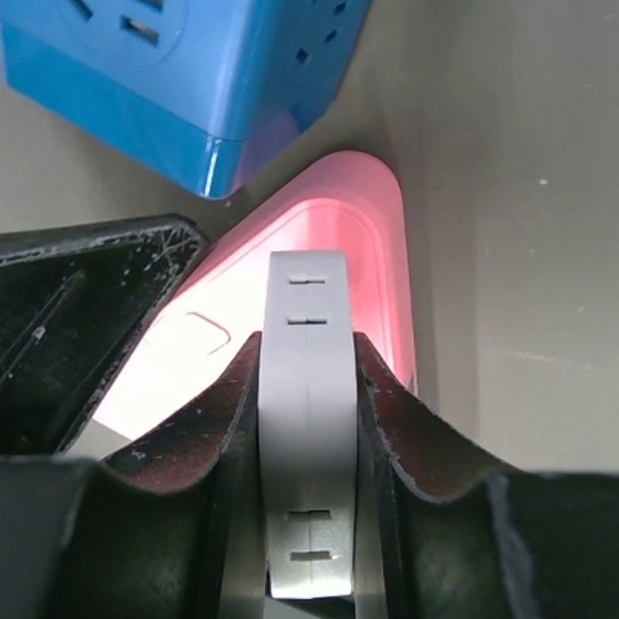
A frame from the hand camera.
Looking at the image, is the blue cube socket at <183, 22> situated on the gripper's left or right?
Hmm, left.

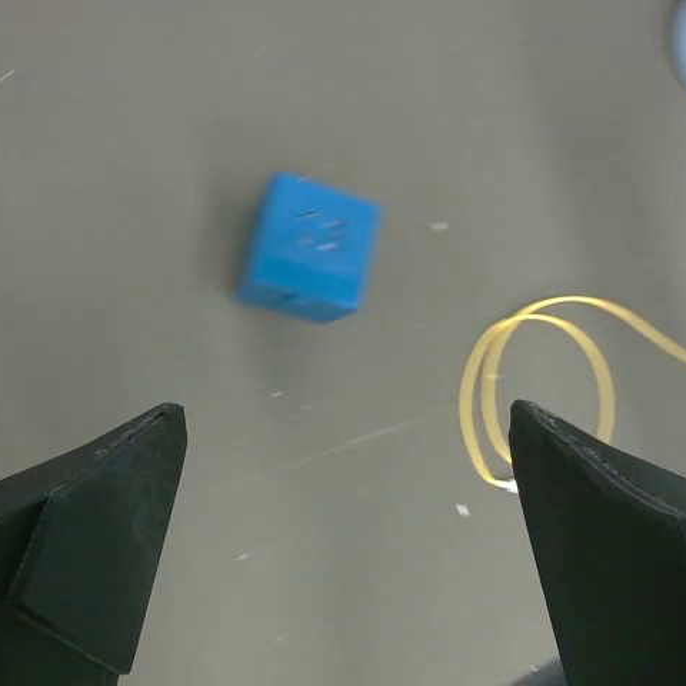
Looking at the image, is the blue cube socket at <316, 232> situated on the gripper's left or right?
Hmm, left.

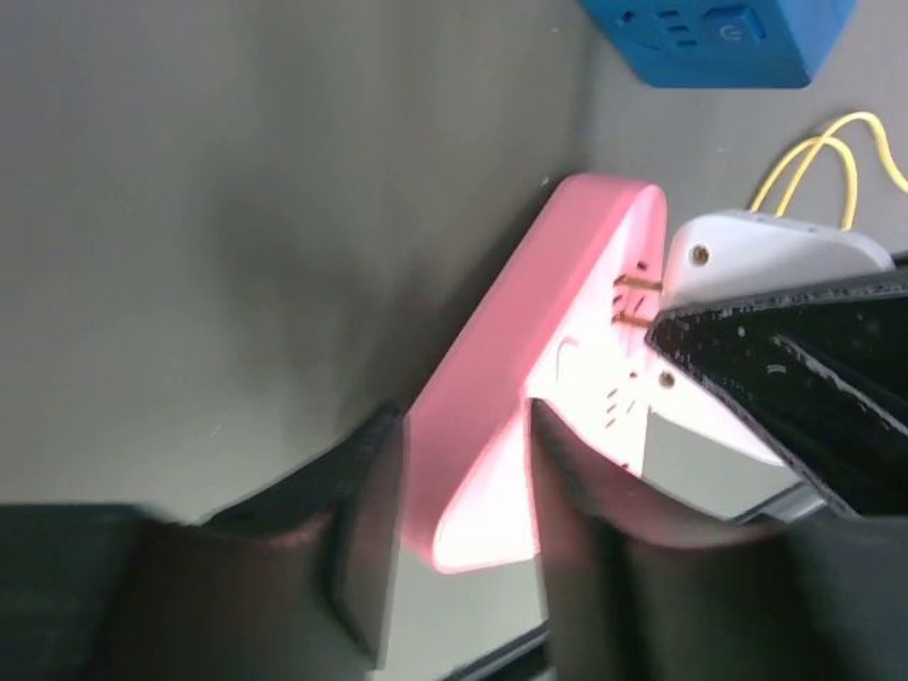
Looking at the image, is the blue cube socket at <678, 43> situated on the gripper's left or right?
Hmm, right.

